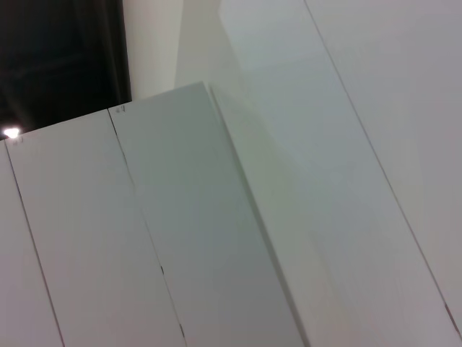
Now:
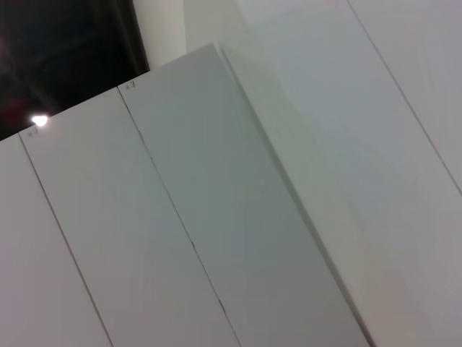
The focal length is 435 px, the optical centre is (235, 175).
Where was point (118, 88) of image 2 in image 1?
[108, 110]
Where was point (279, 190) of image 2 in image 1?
[249, 224]
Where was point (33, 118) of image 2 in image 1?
[5, 131]
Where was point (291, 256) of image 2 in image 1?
[252, 288]
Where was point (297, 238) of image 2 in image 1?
[260, 272]
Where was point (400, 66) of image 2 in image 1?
[370, 122]
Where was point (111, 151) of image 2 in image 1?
[93, 168]
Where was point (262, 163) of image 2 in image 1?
[235, 197]
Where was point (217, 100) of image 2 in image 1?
[201, 134]
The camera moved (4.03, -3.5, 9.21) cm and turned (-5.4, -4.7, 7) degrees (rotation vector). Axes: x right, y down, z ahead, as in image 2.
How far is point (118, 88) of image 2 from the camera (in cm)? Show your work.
Same point in image 1: (108, 110)
Lens distortion: small
With the camera's turn undone = (108, 110) rotated by (5.4, 4.7, -7) degrees = (135, 83)
Disparity in x = 135 - 118 = 17 px
Pixels from centre = 135 - 235 = -100 px
Depth = (focal length × move right - pixels from centre × move ahead) / disparity = (435 × 4.03 - (-100) × 9.21) / 17 = (1753.05 - (-921)) / 17 = 2674.05 / 17 = 157.3 cm
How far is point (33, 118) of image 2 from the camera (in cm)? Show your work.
Same point in image 1: (5, 131)
Lens distortion: small
With the camera's turn undone = (5, 131) rotated by (5.4, 4.7, -7) degrees = (41, 117)
Disparity in x = 41 - 33 = 8 px, too small to triangulate
Depth by eye ≈ 459.3 cm
